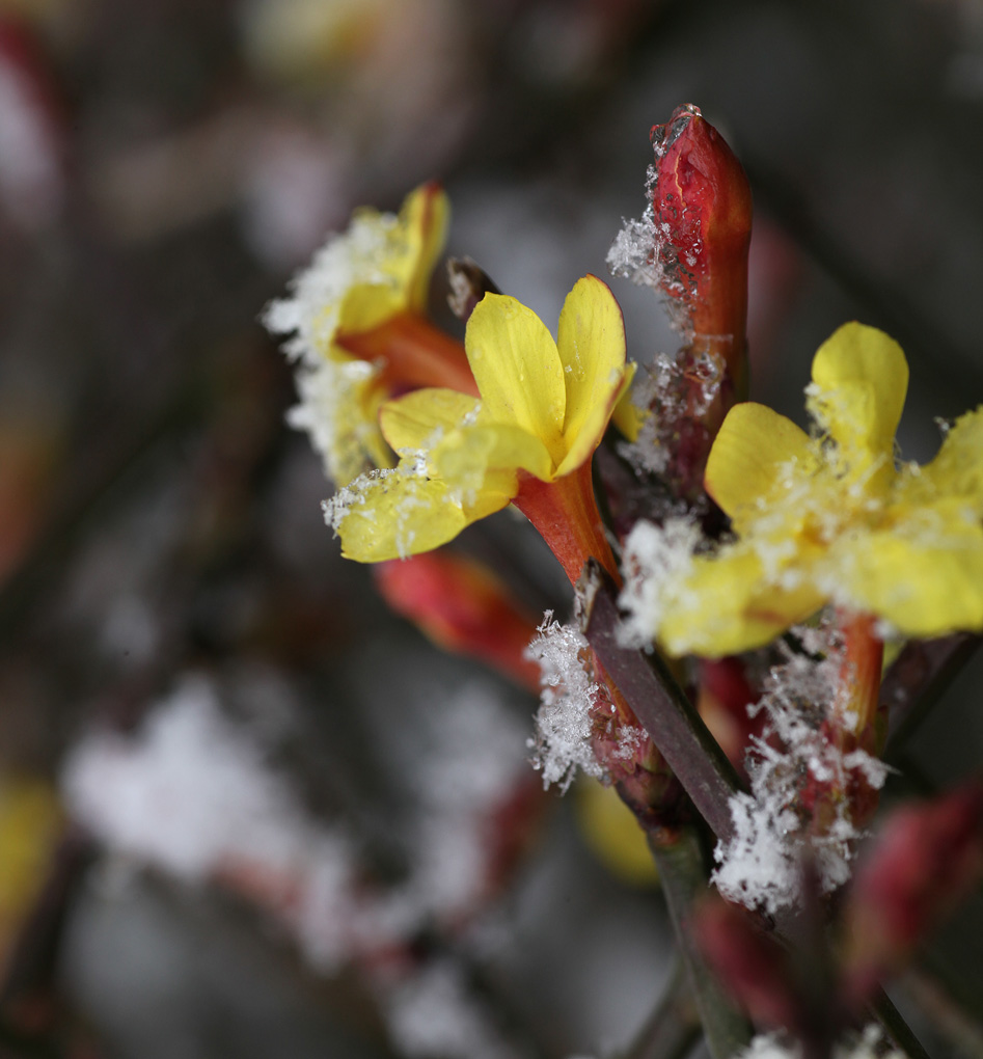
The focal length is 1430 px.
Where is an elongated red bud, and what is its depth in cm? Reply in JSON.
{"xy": [705, 233], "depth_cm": 9.8}
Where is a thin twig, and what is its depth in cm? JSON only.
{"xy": [661, 709], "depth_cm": 8.9}
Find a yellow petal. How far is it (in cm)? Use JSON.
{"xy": [733, 605], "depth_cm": 8.1}
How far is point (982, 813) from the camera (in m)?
0.076
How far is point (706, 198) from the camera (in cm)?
9.7
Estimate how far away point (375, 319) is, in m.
0.110
